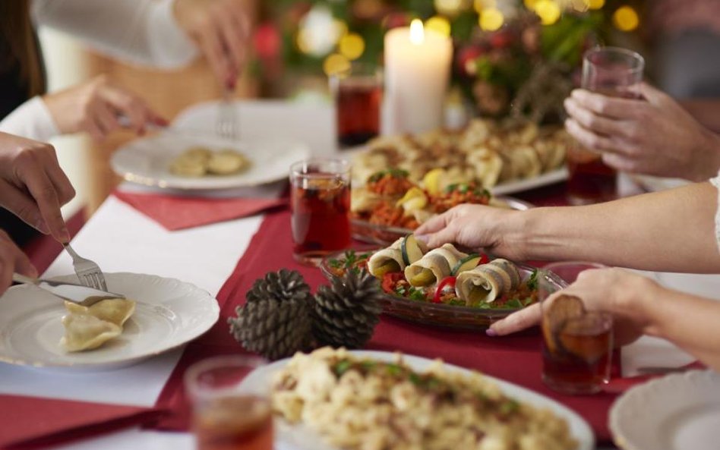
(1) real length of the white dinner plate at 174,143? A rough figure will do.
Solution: Looks like 1 ft.
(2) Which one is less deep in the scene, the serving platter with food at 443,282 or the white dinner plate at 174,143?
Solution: The serving platter with food, by the look of it.
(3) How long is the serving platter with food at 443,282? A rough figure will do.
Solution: Looks like 1 ft.
